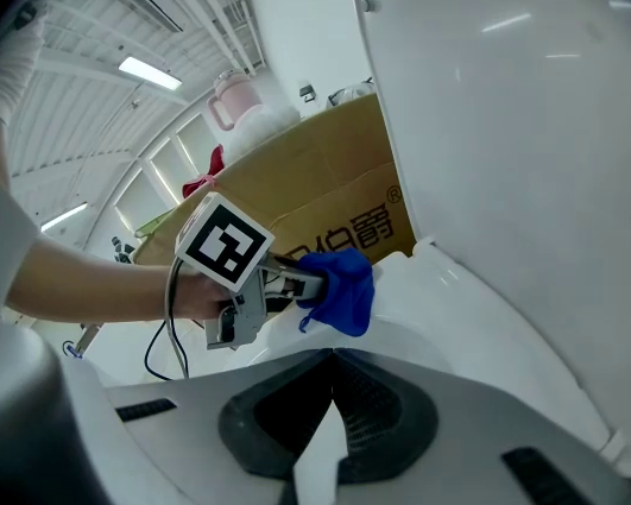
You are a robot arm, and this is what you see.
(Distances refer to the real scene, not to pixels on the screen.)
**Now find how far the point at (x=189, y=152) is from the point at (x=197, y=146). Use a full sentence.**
The point at (x=189, y=152) lies at a distance from the point at (x=197, y=146) of about 23.4 cm.

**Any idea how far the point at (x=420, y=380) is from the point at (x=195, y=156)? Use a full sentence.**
The segment joining the point at (x=420, y=380) and the point at (x=195, y=156) has a length of 453.8 cm.

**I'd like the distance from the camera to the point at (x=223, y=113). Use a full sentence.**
The camera is separated from the point at (x=223, y=113) by 38.7 cm.

